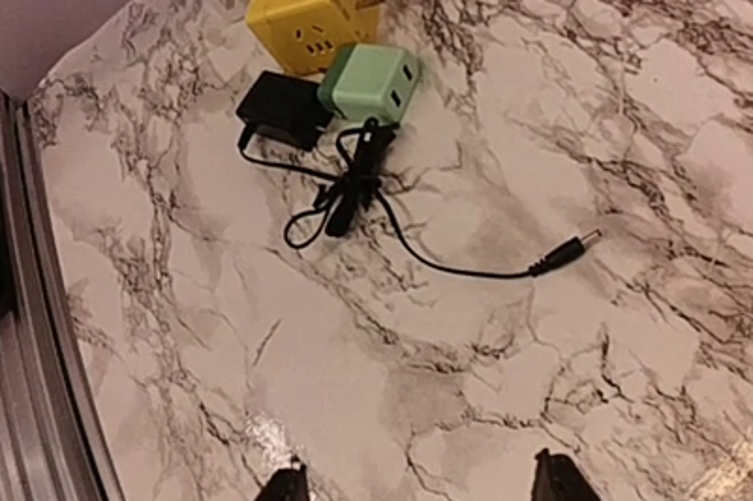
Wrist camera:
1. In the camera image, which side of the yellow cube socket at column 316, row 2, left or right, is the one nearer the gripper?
Right
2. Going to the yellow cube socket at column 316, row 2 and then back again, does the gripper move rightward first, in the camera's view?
No
